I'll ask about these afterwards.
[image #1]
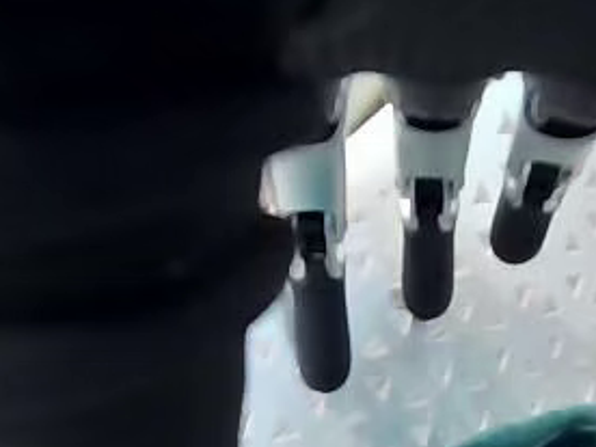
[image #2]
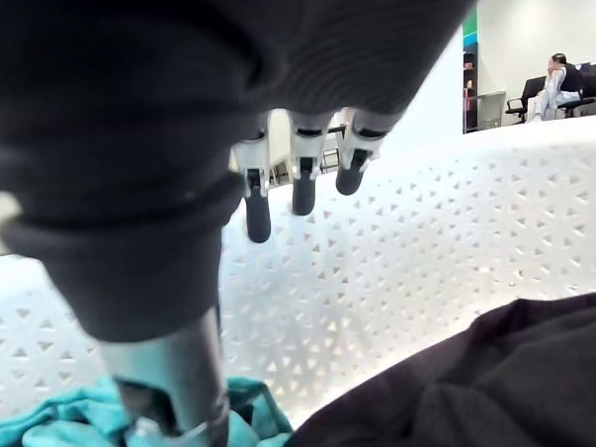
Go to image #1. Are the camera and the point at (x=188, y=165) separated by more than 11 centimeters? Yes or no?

No.

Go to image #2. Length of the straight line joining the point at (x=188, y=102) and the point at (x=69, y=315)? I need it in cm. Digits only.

13.2

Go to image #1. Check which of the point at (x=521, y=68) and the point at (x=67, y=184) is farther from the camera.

point at (x=521, y=68)

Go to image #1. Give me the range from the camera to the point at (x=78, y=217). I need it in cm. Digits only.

4.8

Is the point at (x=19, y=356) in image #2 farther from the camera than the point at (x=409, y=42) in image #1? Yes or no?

Yes.

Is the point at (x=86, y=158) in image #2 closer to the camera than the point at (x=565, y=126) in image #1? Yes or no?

Yes.

